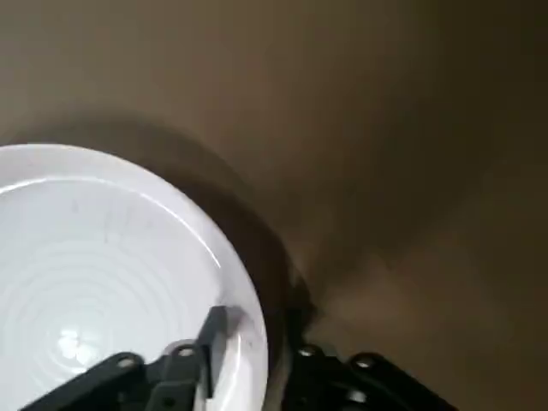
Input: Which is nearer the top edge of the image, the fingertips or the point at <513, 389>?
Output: the fingertips
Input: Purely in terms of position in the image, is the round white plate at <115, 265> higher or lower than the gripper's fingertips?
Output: higher
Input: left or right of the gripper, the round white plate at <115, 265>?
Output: left
